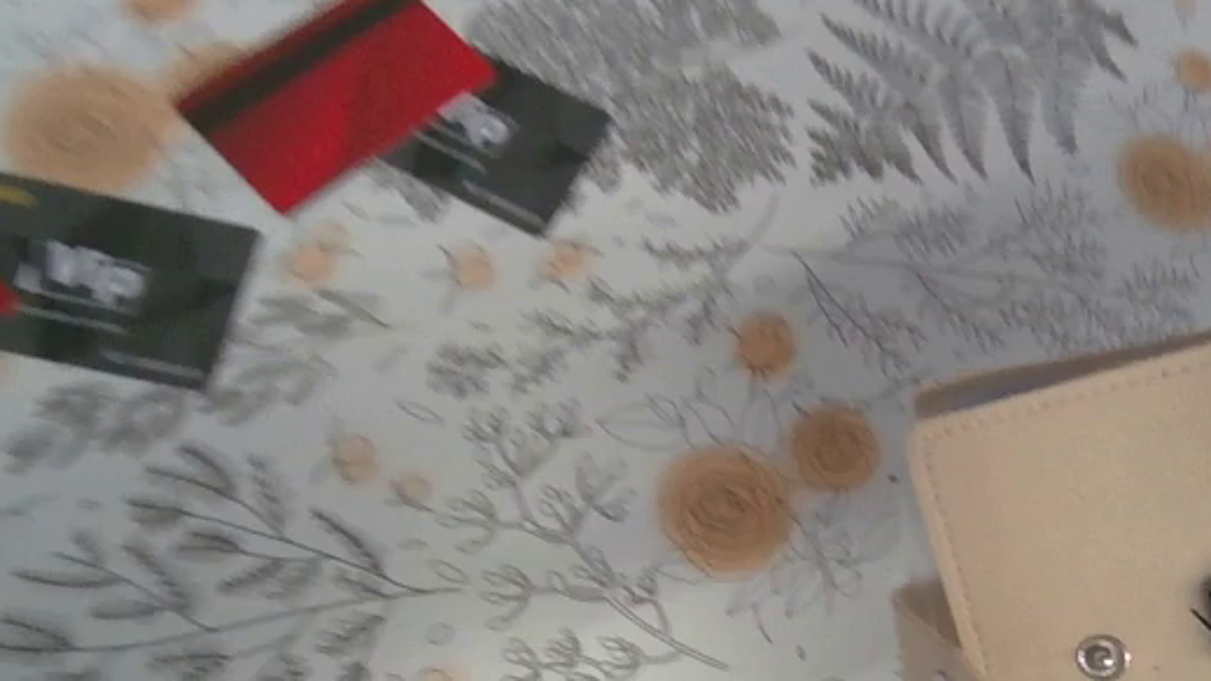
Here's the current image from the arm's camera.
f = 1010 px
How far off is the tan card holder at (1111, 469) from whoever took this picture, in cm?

Roughly 18.2 centimetres.

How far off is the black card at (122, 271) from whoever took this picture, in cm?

Roughly 28.6 centimetres.

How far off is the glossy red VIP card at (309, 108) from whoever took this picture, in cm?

Roughly 31.3 centimetres.

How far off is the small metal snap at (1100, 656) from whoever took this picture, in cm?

Roughly 18.6 centimetres.

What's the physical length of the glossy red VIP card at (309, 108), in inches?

I'd say 3.3 inches.

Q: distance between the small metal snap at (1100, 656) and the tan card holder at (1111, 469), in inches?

Just about 1.4 inches.

